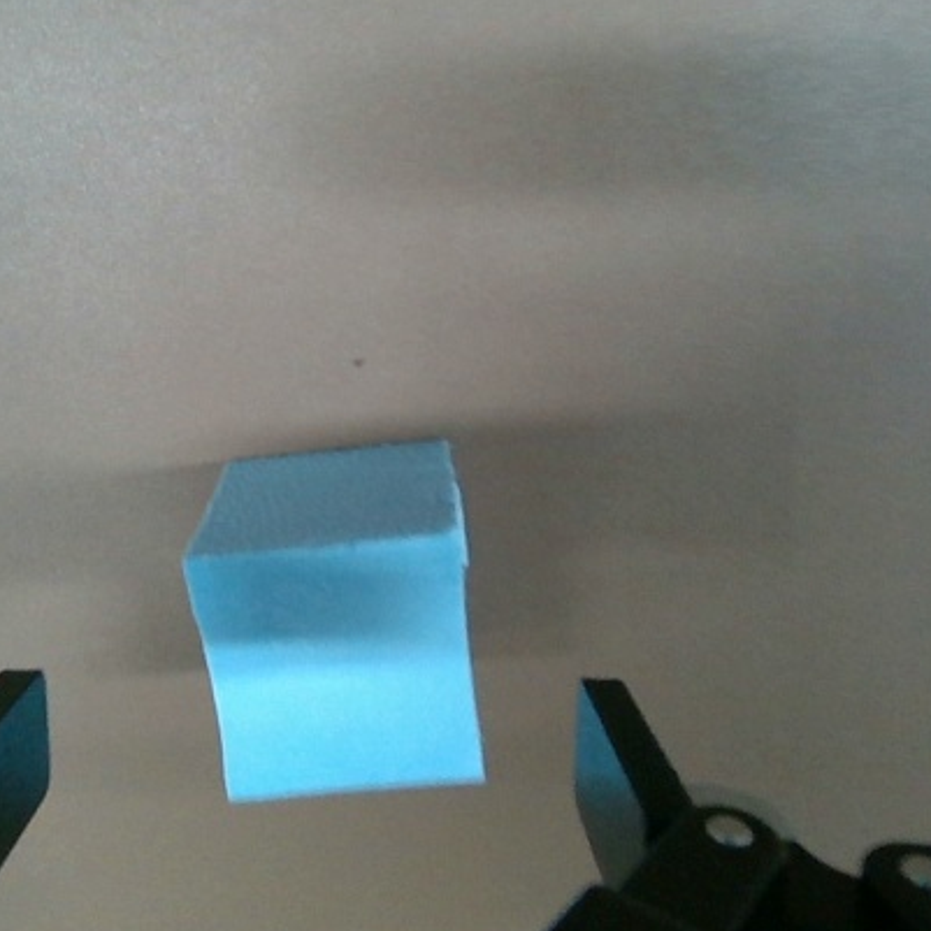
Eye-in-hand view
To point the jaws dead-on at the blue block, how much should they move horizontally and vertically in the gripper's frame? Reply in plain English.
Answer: Go 0.1 inches to the right and 0.5 inches up.
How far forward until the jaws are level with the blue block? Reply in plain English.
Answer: Estimated 0.9 inches.
